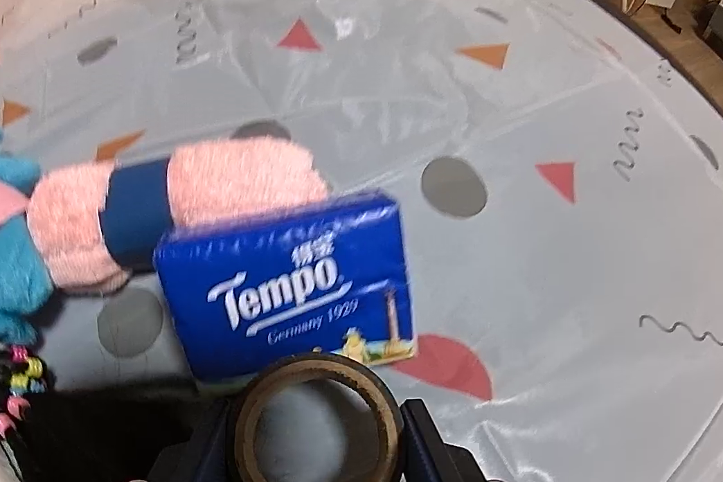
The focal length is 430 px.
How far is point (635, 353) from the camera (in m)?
0.140
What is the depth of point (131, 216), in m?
0.140
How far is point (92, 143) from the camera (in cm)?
19.9
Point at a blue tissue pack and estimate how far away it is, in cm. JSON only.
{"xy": [256, 291], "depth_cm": 11.6}
